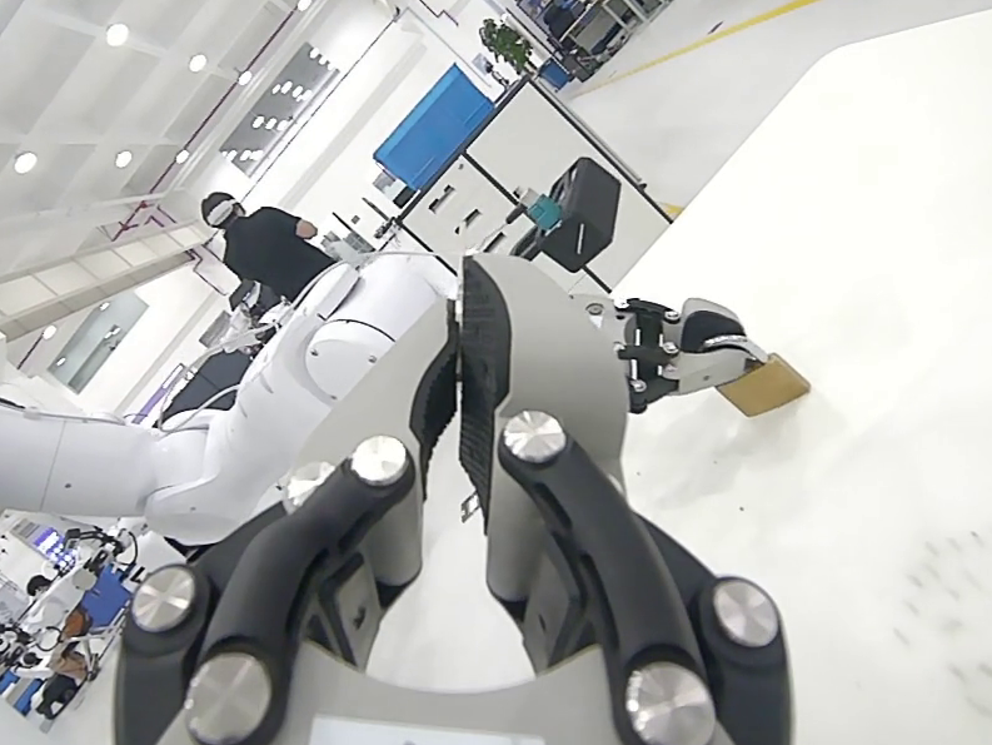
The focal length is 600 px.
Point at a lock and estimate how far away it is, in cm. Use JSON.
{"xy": [768, 388], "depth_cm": 36.8}
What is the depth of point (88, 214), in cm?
585.5
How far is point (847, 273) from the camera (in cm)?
39.7
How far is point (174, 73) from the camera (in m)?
5.488
